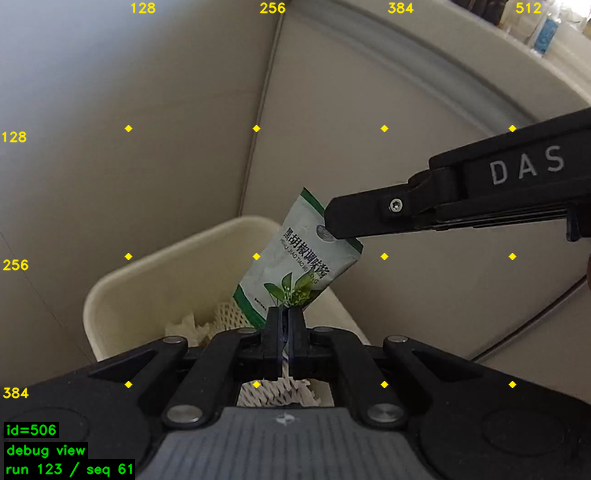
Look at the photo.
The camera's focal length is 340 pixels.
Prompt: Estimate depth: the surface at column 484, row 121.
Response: Looks like 180 millimetres.

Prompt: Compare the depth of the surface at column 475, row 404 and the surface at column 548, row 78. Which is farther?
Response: Probably the surface at column 548, row 78.

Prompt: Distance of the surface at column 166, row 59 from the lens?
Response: Roughly 225 millimetres.

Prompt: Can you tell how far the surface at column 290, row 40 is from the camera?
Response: About 270 millimetres.

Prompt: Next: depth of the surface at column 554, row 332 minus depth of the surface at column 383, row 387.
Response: 128 millimetres more distance.

